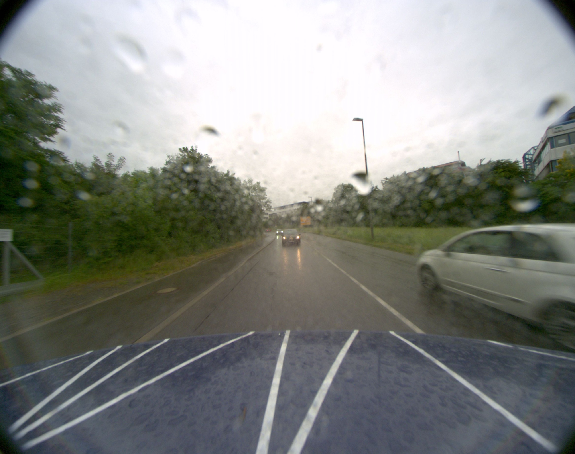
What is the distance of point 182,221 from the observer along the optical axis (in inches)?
446

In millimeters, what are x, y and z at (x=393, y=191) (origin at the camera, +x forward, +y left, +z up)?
(37561, -19524, 7068)

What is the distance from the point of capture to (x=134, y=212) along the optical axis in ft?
30.8

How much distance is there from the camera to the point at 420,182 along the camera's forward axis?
1242 inches

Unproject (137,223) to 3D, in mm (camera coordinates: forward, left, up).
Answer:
(8982, 6726, 275)

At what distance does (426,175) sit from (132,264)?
1513 inches

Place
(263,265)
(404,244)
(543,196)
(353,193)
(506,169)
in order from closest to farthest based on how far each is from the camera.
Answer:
1. (263,265)
2. (404,244)
3. (543,196)
4. (506,169)
5. (353,193)

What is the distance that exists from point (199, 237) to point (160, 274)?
207 inches

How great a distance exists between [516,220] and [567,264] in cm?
3141

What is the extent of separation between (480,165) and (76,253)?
148 ft

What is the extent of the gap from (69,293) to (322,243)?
55.4 ft

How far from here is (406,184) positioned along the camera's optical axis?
109 ft

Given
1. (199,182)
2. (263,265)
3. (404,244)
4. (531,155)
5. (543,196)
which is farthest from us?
(531,155)

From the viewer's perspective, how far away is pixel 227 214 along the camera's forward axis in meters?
18.2

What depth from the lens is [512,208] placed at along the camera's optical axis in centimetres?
2408

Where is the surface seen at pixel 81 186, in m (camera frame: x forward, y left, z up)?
(15.12, 15.47, 3.22)

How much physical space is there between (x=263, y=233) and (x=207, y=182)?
29249mm

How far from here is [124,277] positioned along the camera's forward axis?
23.8ft

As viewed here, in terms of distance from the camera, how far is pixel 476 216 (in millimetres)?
26036

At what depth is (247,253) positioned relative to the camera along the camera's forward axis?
1347cm

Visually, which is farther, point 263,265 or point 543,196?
point 543,196

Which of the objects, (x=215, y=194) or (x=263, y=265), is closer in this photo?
(x=263, y=265)

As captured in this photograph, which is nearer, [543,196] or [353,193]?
[543,196]
